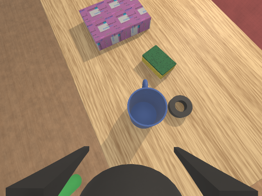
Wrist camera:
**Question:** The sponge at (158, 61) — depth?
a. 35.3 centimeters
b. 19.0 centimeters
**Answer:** a

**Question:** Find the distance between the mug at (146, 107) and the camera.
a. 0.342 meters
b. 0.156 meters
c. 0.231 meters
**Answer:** a

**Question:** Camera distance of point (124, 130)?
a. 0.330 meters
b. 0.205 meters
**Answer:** a

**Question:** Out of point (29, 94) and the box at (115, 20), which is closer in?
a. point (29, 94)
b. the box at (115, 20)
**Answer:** b

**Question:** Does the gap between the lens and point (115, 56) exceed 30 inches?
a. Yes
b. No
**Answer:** b

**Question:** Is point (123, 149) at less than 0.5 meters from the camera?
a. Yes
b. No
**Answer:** a

